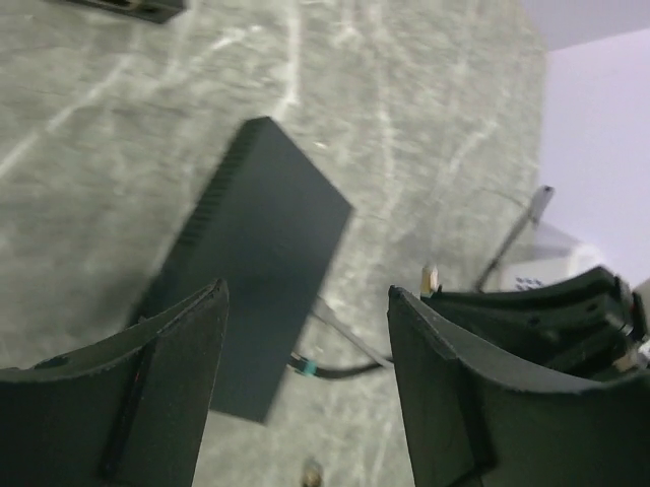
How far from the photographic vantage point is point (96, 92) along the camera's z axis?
18.3 centimetres

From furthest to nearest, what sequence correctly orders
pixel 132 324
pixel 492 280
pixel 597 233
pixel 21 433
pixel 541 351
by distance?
1. pixel 597 233
2. pixel 492 280
3. pixel 541 351
4. pixel 132 324
5. pixel 21 433

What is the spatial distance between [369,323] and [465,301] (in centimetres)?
10.0

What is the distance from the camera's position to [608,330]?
217mm

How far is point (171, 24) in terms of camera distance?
0.676 ft

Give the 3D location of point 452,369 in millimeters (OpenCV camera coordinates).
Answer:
(25, 24, 77)

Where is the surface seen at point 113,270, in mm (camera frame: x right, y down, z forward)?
(-104, 12, 194)

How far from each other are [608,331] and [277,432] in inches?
8.71

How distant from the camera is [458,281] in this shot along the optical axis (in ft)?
1.651

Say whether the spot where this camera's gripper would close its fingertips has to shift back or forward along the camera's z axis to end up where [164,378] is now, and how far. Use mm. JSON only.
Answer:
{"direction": "back", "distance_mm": 57}

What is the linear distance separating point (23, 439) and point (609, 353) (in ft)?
0.863

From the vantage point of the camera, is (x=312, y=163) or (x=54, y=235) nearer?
(x=54, y=235)

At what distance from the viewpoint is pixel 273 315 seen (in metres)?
0.241

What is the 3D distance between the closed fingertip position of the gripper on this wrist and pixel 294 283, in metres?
0.103

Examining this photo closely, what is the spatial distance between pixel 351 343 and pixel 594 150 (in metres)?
0.643

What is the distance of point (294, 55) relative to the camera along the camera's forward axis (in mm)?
271

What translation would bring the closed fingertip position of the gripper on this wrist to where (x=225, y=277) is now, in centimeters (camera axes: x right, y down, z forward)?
(-4.6, -0.1, 6.4)

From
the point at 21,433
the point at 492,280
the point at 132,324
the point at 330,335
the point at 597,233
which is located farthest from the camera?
the point at 597,233

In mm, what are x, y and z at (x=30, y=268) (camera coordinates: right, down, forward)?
(-126, 10, 169)

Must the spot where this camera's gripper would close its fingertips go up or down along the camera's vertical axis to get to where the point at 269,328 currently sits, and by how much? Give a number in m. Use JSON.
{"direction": "down", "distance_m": 0.032}

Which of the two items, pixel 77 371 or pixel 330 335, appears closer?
pixel 77 371

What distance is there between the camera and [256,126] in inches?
8.90

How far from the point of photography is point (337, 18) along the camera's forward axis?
0.300 m

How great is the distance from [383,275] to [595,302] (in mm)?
177

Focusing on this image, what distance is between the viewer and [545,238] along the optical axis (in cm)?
76.2

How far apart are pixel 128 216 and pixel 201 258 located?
0.042m

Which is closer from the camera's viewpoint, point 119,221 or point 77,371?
point 77,371
